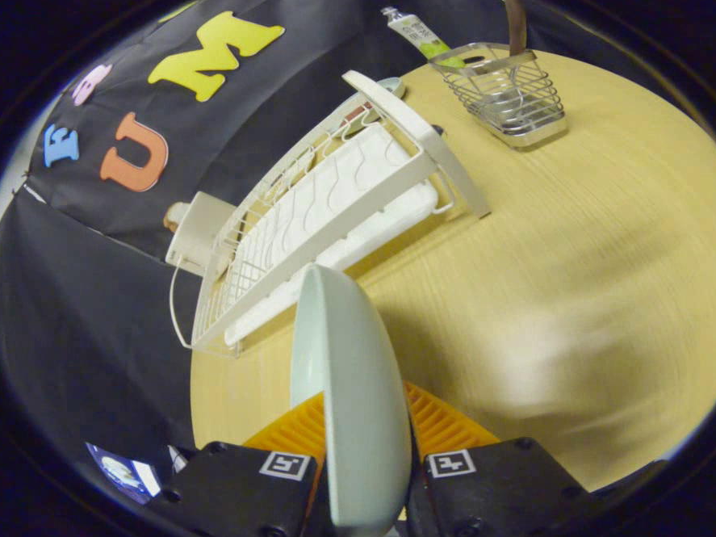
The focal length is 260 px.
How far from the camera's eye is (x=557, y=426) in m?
0.09

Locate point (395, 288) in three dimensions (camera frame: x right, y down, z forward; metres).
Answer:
(0.032, 0.019, 0.216)

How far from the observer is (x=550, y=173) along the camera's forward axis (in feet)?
0.50

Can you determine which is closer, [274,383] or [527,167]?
[527,167]

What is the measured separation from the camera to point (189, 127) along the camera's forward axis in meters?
0.55

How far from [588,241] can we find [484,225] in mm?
83

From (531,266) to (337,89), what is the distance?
0.72 m

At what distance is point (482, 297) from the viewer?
0.16 metres

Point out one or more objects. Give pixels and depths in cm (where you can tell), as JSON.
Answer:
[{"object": "white dish rack", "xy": [324, 220]}, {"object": "plate", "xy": [348, 389]}, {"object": "dark handle", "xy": [514, 26]}, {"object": "pale wooden table", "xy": [574, 268], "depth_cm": 12.1}, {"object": "wire basket", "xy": [505, 94]}, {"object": "small white box", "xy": [196, 228], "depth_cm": 50.2}]

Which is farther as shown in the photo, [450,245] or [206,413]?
[206,413]

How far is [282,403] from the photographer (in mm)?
253

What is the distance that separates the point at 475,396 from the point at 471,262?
4.27 inches

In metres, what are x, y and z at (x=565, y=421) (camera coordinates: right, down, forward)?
(0.118, 0.099, 0.084)

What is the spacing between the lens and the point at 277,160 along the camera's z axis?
28.37 inches

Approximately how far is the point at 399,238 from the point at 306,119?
632 millimetres

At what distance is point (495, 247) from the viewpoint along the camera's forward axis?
0.17 meters

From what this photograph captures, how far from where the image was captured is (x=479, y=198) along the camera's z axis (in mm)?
165

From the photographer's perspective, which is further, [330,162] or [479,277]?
[330,162]
